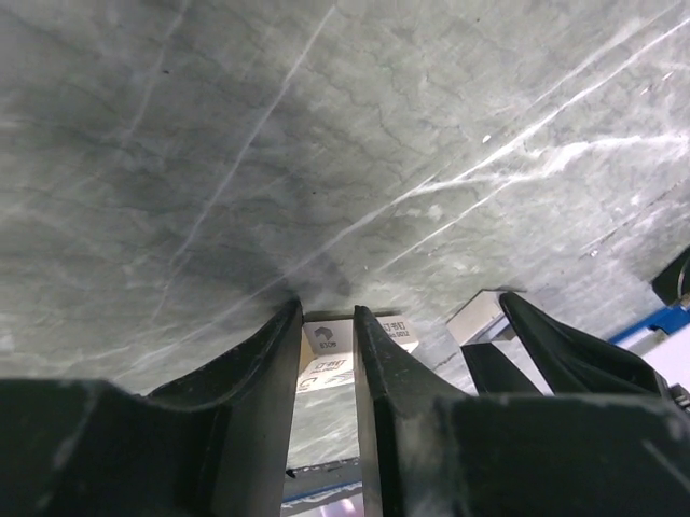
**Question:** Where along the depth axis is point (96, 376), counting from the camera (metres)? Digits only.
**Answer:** 0.130

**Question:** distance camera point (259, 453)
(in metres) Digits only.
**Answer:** 0.083

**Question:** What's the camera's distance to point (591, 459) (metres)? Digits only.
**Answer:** 0.031

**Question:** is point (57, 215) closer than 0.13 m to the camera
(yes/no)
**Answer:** Yes

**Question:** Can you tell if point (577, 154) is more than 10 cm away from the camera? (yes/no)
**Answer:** Yes

